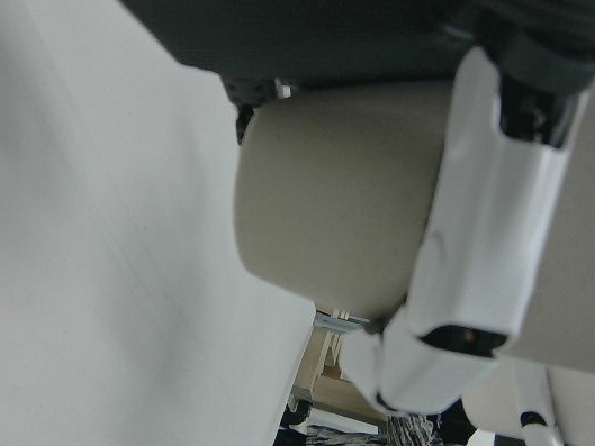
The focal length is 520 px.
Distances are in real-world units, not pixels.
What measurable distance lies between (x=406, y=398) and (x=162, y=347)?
1.529 feet

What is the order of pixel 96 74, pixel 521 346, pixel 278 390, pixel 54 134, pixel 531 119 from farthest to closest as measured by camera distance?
pixel 278 390
pixel 96 74
pixel 54 134
pixel 521 346
pixel 531 119

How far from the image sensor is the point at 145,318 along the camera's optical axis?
48.8 cm

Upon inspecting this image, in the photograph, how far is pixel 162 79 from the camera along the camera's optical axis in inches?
17.25

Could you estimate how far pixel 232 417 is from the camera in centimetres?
79.0

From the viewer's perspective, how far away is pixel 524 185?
7.4 cm

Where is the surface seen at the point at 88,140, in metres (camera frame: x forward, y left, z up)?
(0.365, 0.144, 0.057)

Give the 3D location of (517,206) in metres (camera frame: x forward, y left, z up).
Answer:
(0.075, -0.032, 0.002)

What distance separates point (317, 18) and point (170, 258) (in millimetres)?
453

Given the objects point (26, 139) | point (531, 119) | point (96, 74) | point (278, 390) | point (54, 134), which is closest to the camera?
point (531, 119)

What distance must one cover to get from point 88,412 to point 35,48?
281 mm

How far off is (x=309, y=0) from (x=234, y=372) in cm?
73.1

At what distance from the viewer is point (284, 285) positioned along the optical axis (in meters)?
0.12

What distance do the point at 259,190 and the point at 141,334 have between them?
0.41 m

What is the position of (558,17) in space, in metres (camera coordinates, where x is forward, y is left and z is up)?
(0.059, -0.030, 0.024)

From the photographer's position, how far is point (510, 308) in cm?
8.0

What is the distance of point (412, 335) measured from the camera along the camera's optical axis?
89 millimetres

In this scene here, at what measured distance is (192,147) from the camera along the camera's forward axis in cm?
50.9

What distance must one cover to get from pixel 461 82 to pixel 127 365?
457 mm

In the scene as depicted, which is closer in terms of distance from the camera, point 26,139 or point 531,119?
point 531,119

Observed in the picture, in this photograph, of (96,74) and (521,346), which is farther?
(96,74)

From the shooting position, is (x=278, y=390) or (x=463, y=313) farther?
(x=278, y=390)

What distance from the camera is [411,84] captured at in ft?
0.33
